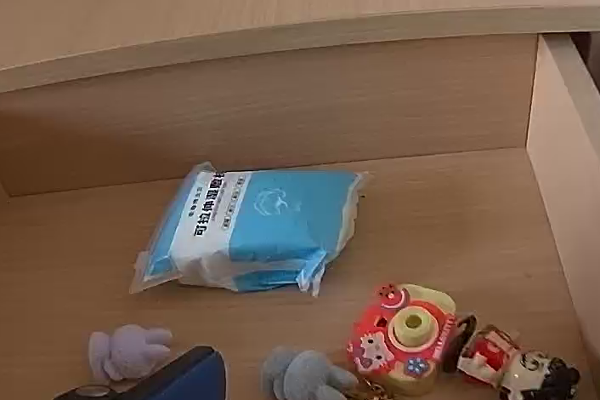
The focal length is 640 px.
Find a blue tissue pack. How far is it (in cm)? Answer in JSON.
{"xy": [256, 234], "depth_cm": 36.5}
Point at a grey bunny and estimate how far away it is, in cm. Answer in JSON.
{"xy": [307, 379], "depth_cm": 32.4}
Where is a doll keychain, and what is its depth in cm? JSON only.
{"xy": [519, 370], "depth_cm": 31.5}
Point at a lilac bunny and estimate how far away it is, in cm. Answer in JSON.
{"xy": [124, 351], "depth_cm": 33.9}
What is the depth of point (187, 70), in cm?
41.4
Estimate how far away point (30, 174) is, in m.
0.45
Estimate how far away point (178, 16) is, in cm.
40.8
